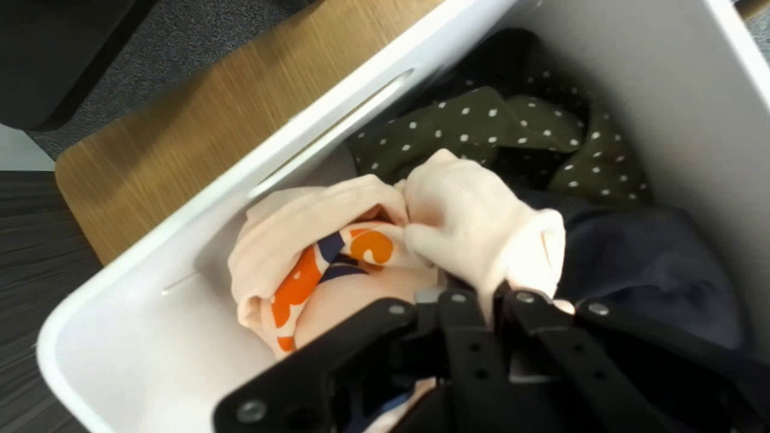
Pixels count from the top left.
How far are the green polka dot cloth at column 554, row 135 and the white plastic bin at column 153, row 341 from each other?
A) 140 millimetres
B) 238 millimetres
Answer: B
